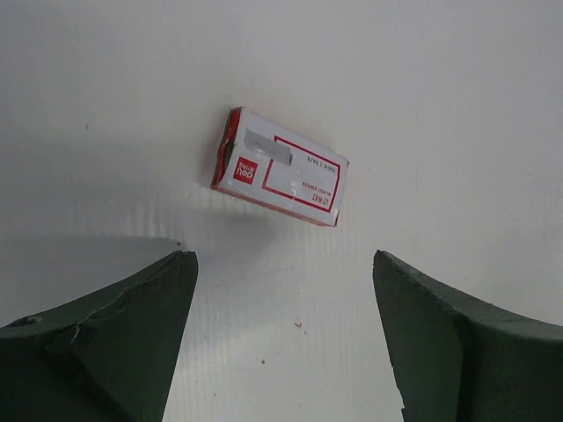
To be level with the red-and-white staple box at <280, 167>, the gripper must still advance 40 mm.
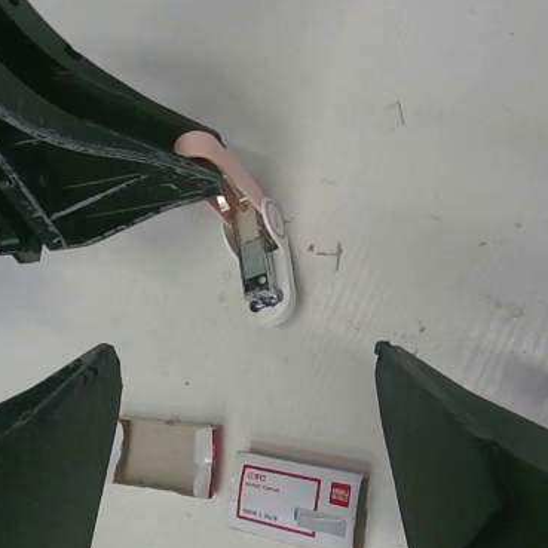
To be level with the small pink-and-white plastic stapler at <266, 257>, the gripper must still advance 116 mm.
